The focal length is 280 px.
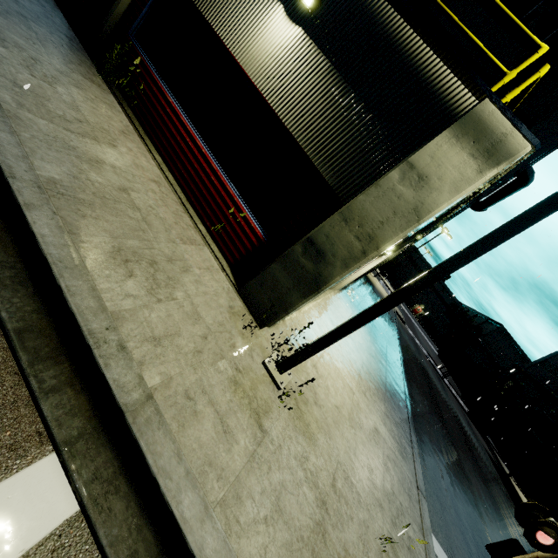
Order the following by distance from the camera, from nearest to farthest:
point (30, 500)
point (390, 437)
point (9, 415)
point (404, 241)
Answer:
point (30, 500) < point (9, 415) < point (390, 437) < point (404, 241)

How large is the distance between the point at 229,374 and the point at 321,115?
15.2 ft

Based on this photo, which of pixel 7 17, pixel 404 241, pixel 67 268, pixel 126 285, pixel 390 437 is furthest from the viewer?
pixel 404 241

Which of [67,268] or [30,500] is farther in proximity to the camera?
[67,268]

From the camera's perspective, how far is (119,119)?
5.64 m

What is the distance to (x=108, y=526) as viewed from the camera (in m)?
2.07

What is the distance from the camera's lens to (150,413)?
8.46 ft

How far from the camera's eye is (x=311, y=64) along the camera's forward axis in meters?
5.05

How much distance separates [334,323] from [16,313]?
26.4 feet

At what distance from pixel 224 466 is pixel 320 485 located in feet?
5.91

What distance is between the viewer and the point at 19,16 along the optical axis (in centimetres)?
494

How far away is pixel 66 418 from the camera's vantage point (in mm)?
2248

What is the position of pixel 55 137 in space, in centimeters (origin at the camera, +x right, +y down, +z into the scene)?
(-306, -194, 381)

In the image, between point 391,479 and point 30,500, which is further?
point 391,479

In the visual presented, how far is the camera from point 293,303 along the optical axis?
5188 millimetres

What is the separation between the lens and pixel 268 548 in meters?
2.74

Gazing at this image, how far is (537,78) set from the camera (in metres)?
4.32

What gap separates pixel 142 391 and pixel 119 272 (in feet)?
4.75

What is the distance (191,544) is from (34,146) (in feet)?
15.0

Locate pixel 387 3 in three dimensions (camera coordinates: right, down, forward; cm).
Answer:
(177, -450, 455)

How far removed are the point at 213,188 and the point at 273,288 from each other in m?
2.53

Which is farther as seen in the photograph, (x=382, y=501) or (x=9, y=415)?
(x=382, y=501)

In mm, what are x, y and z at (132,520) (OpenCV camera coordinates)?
(-1158, 1900, 2199)
